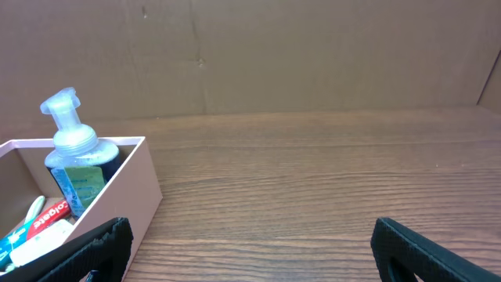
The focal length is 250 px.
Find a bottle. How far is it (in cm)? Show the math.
Location: (82, 163)
Edge pixels: (46, 167), (97, 138)
Apparent size = √((97 − 46)² + (167 − 138)²) = 59 px
Actual size ≈ 6.8 cm
Distance from the camera = focal length × actual size ÷ apparent size = 250 × 6.8 ÷ 59 = 28.8 cm
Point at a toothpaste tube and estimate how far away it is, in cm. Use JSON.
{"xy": [56, 212], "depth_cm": 32.5}
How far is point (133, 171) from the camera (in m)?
0.292
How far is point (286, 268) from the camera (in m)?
0.270
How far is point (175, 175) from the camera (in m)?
0.424
